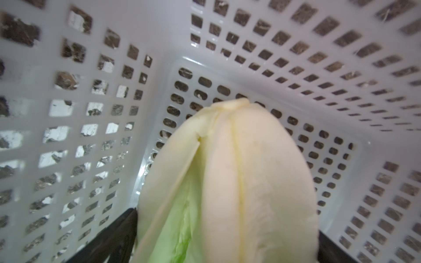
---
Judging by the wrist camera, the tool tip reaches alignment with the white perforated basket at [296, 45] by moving up.
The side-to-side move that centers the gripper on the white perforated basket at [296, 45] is 44 mm to the right.
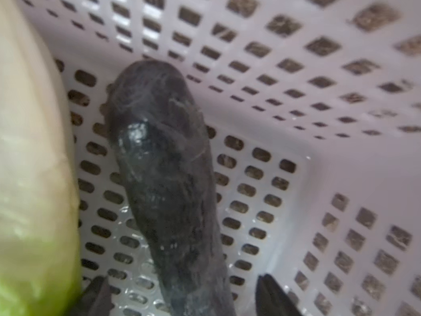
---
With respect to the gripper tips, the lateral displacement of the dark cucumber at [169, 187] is 3 mm to the left.
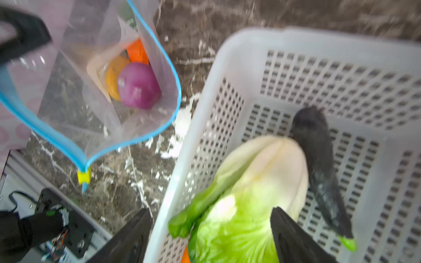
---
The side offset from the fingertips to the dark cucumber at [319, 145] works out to 137 mm to the right.
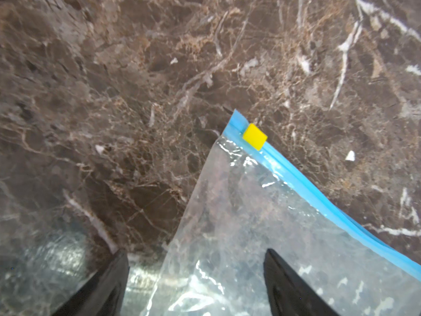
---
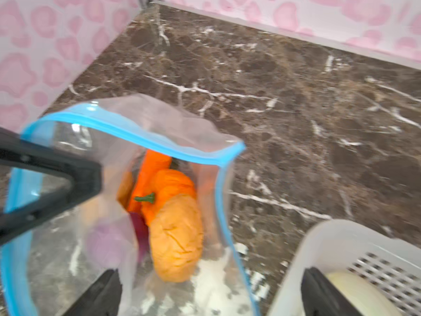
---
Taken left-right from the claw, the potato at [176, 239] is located 29 mm to the left.
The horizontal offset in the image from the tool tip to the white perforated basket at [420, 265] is 171 mm to the right.
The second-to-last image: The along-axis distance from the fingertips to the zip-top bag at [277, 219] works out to 34 mm.
